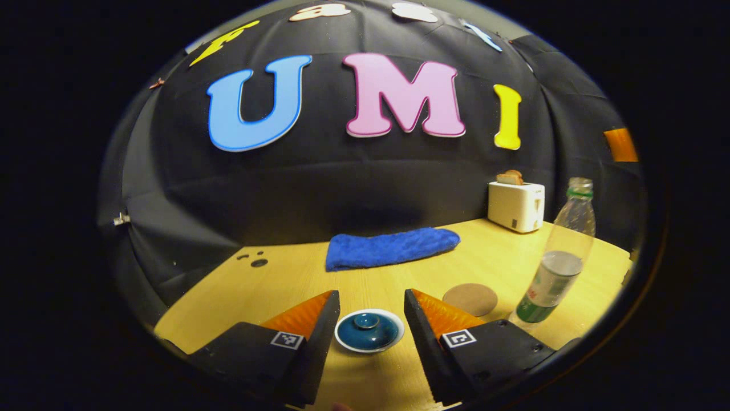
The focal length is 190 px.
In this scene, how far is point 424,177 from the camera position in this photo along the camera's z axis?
0.50 meters

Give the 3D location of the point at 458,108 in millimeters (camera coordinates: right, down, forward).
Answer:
(264, -339, 420)

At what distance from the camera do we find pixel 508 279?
0.842 ft

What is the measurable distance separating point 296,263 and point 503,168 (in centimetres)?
75.6

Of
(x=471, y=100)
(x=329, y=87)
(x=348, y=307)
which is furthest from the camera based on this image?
(x=471, y=100)

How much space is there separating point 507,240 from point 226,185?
2.730 ft

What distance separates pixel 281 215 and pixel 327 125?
307 mm

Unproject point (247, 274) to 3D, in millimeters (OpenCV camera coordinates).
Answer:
(-313, 191, 373)

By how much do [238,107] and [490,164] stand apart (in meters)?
0.79

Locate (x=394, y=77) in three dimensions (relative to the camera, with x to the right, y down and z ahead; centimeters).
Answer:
(6.6, -39.3, 36.5)

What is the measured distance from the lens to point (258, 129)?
35.4cm

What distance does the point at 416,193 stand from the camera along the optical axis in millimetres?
519

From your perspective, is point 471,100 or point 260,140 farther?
point 471,100

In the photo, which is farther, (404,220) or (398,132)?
(404,220)

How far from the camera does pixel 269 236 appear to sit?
20.77 inches

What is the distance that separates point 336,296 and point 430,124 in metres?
0.49

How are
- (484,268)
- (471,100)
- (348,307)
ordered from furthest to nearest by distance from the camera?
(471,100), (484,268), (348,307)

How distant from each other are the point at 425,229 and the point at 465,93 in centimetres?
50.0

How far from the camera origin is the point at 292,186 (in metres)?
0.45

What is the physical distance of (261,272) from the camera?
1.282 feet

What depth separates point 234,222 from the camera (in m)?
0.48

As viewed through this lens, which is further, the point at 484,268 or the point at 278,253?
the point at 278,253

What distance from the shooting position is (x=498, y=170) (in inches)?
20.65
